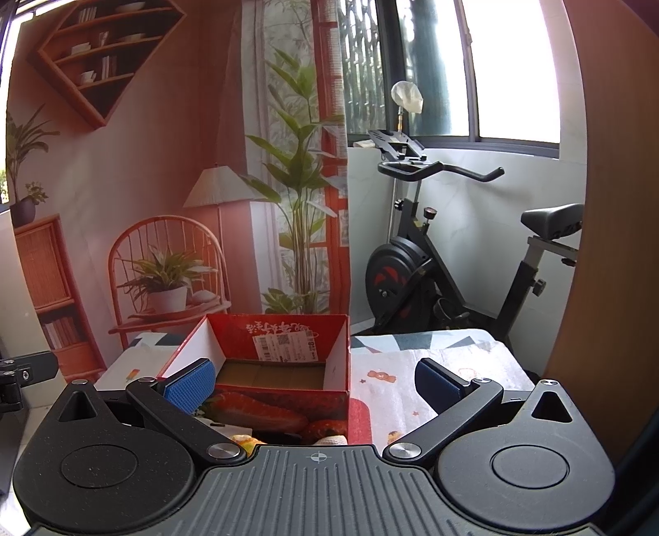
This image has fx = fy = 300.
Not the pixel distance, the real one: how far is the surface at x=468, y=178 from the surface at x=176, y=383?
145.8 cm

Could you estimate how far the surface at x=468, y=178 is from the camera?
122.8 cm

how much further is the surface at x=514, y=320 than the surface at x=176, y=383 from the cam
80.3 cm

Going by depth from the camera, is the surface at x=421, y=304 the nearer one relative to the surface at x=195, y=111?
No

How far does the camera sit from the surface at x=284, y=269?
117.2 cm

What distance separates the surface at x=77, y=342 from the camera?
87.6 cm

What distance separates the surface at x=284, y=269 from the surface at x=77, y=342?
85.4 cm

